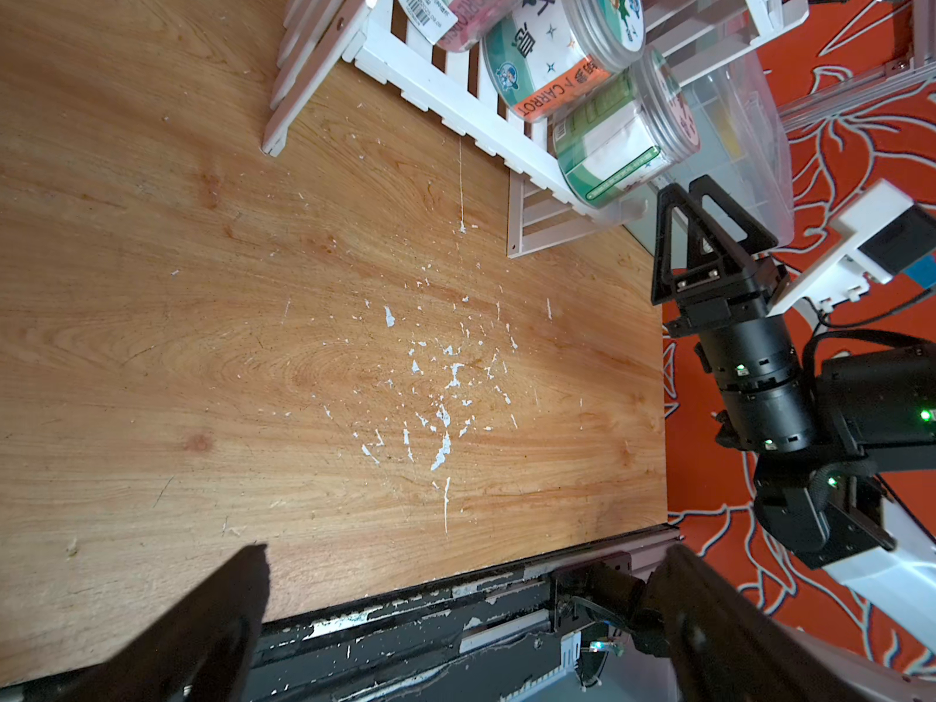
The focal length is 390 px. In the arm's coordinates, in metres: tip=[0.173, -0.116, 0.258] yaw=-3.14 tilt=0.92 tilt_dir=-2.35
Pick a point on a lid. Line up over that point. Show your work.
Lid: at (608, 25)
Going straight down, the gripper lands at: (223, 453)
Error right in the image ≈ 0.146 m
Error up in the image ≈ 0.249 m
Image right, in the arm's axes = (cos(yaw), sin(yaw)) = (cos(-3.14), sin(-3.14)) = (-1.000, -0.002)
Image up, in the arm's axes = (-sin(yaw), cos(yaw)) = (0.002, -1.000)
Move = error right × image right + error up × image up = 0.146 × (-1.000, -0.002) + 0.249 × (0.002, -1.000) = (-0.146, -0.249) m
Goal = tip + move = (0.173, -0.116) + (-0.146, -0.249) = (0.027, -0.365) m
Distance to move = √((-0.146)² + (-0.249)²) = 0.289 m
Lined up before the move (within 0.02 m)? 0.289 ≥ 0.02, so no
